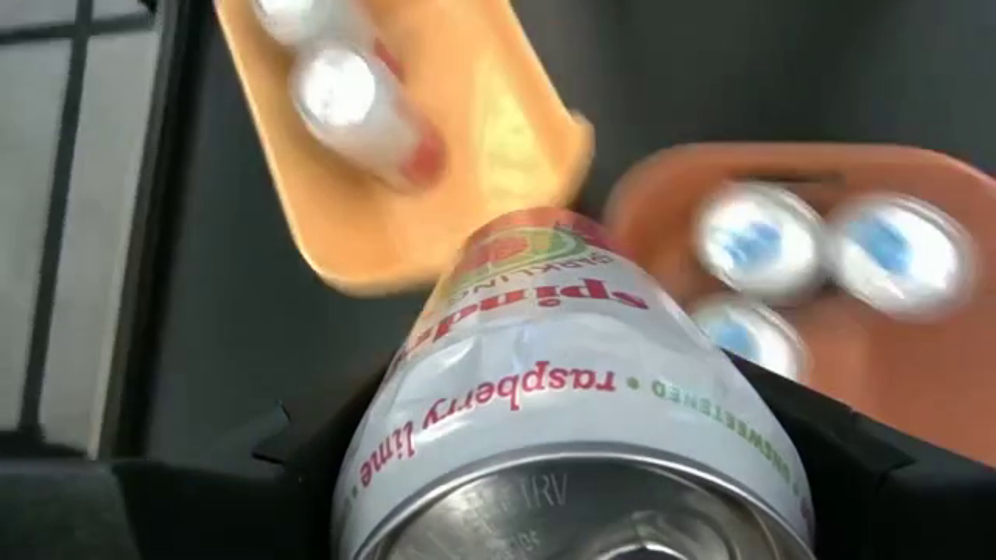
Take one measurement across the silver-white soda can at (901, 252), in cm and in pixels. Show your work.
Real size ≈ 5.5 cm
Endpoints: (901, 196), (901, 316)
Size in the image = 316 − 196 = 120 px
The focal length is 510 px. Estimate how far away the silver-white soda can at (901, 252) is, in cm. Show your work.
Distance = focal length × real size / size in the image = 510 × 5.5 / 120 = 23.4 cm
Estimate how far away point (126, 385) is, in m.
0.448
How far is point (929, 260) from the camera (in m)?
0.221
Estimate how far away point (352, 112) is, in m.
0.313
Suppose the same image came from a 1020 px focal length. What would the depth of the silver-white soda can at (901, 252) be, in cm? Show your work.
Distance = focal length × real size / size in the image = 1020 × 5.5 / 120 = 46.8 cm
